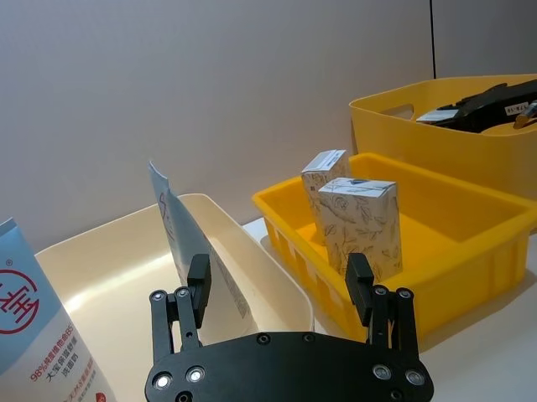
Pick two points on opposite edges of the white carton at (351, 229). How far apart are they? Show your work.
Actual span ≈ 6.7 cm
Opposite edges: (324, 232), (399, 226)
Span in the image = √((399 - 324)² + (232 - 226)²) = 75 px
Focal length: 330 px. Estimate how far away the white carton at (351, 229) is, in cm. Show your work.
Depth = focal length · actual span / span in the image = 330 · 6.7 / 75 = 29.5 cm
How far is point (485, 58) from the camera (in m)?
0.59
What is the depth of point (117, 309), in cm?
39.5
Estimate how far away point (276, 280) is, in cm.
28.5
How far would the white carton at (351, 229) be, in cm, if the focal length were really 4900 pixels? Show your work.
Depth = focal length · actual span / span in the image = 4900 · 6.7 / 75 = 437.7 cm
